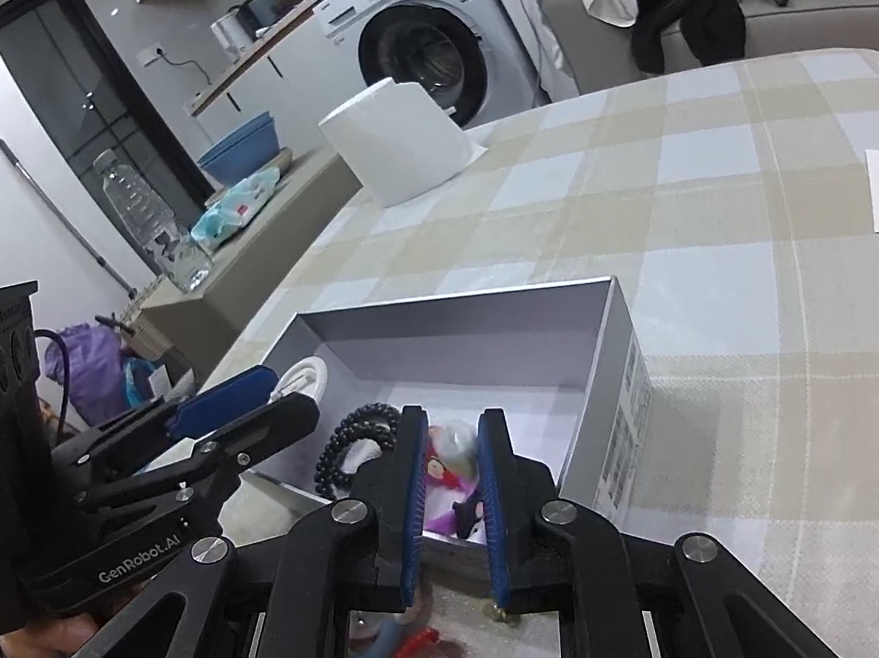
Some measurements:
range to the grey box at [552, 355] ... 19.3 centimetres
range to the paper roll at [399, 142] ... 45.6 centimetres
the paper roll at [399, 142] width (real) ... 11.8 centimetres
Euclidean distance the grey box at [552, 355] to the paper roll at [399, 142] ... 33.8 centimetres
